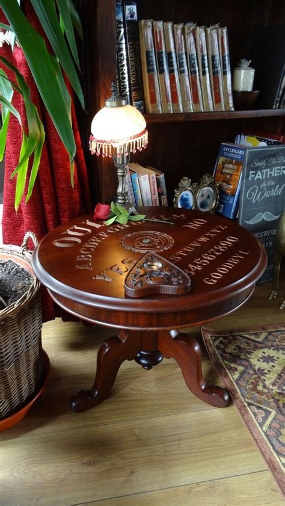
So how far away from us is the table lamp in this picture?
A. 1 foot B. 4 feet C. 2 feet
B.
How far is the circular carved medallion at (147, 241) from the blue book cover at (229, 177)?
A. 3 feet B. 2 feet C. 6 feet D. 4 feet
B.
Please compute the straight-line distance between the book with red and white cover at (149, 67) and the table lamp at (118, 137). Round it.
1 foot
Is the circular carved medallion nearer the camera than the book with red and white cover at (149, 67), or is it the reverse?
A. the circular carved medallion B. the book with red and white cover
A.
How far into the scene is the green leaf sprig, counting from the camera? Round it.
5 feet
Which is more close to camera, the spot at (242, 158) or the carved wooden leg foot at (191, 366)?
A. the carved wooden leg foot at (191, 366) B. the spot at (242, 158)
A.
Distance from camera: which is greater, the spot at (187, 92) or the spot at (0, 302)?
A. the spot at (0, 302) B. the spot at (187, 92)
B.
